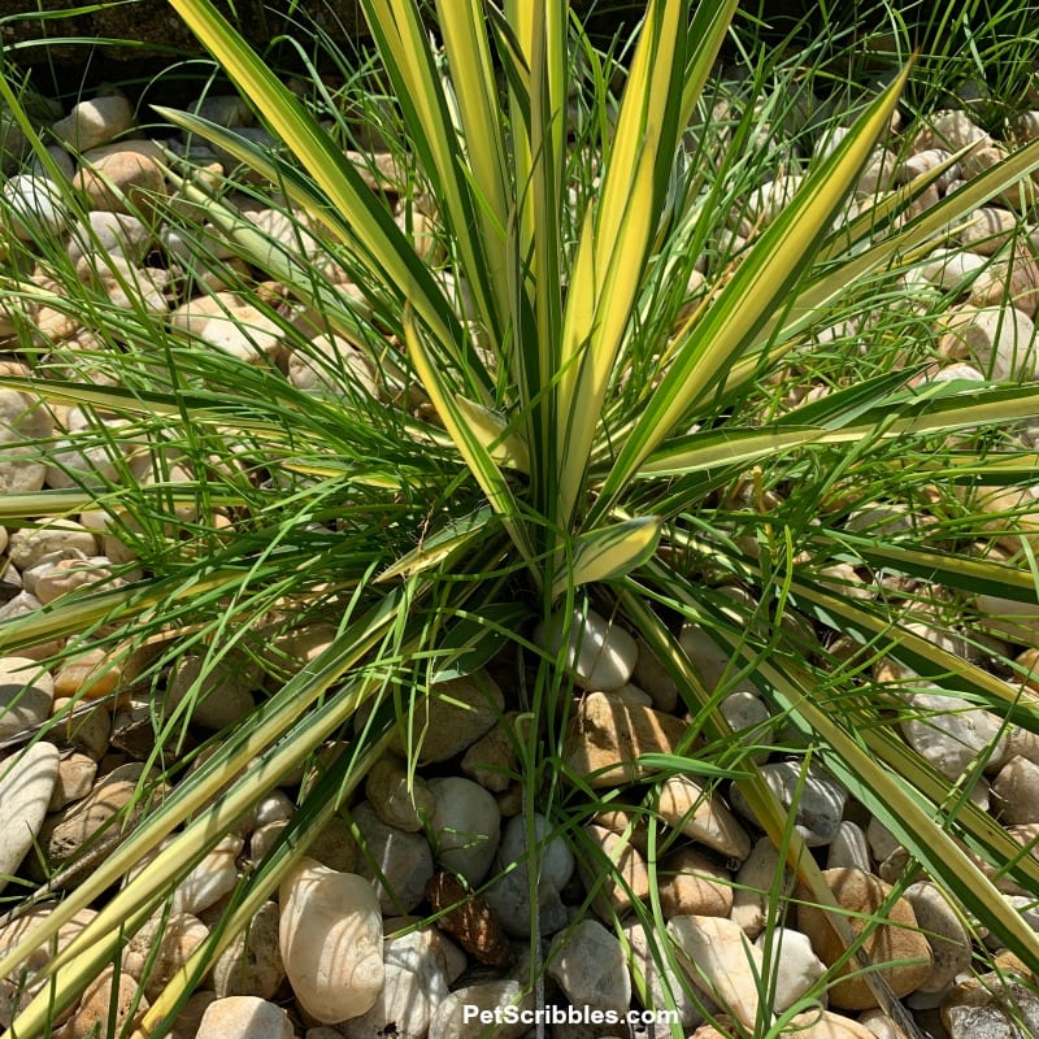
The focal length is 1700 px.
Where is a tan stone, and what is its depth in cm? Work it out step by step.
Position in the image: (876, 946)
Opposite edges: (824, 872), (907, 994)
Size in the image = √((907 − 824)² + (994 − 872)²) = 148 px
Actual size ≈ 8.0 cm
Depth = focal length × actual size / size in the image = 1700 × 8.0 / 148 = 91.9 cm
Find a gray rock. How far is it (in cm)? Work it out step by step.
Position in the image: (452, 717)
Opposite edges: (403, 755), (496, 683)
Size in the image = √((496 − 403)² + (755 − 683)²) = 118 px
Actual size ≈ 6.6 cm
Depth = focal length × actual size / size in the image = 1700 × 6.6 / 118 = 95.1 cm
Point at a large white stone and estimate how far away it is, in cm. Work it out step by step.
Position in the image: (331, 940)
Opposite edges: (312, 859), (344, 1020)
Size in the image = √((344 − 312)² + (1020 − 859)²) = 164 px
Actual size ≈ 8.4 cm
Depth = focal length × actual size / size in the image = 1700 × 8.4 / 164 = 87.1 cm
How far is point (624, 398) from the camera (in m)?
0.987
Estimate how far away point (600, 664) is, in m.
0.975
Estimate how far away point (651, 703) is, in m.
1.000
